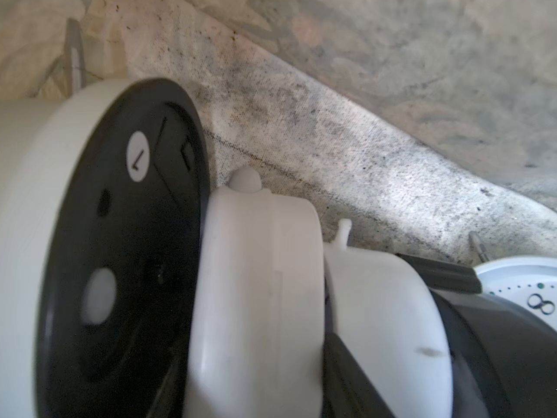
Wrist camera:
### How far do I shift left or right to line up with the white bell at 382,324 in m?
right by 0.038 meters

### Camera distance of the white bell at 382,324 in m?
0.089 meters

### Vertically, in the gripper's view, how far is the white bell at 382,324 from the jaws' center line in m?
up by 0.011 meters

